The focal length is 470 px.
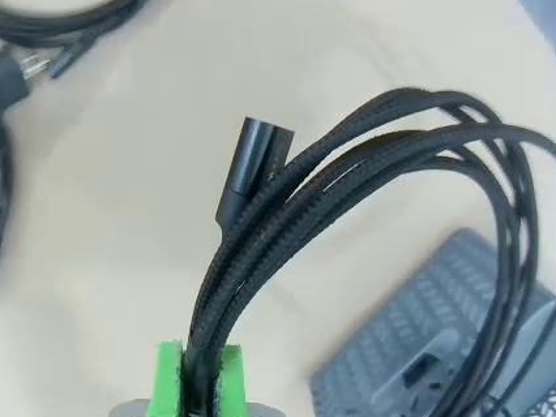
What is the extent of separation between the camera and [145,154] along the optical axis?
0.306 metres

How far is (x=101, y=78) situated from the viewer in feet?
0.924

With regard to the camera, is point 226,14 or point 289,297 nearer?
point 226,14

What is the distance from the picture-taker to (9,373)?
0.357 meters

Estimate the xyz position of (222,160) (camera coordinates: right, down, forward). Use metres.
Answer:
(-0.037, -0.032, 0.316)

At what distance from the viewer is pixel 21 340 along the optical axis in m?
0.346

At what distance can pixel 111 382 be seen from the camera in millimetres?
375

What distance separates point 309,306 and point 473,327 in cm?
13.5

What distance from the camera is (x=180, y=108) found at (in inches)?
11.73

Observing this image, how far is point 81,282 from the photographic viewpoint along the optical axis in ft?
1.097

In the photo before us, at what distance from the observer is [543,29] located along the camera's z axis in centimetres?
117.5

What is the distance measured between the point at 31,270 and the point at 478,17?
1.241 ft

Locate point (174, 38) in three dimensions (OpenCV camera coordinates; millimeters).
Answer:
(-63, -108, 280)

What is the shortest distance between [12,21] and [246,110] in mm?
162

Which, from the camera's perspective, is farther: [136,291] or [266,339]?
[266,339]

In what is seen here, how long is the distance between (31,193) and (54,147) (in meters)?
0.039

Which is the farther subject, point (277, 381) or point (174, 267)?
point (277, 381)

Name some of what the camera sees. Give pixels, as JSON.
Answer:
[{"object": "coiled black cable", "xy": [401, 203]}]
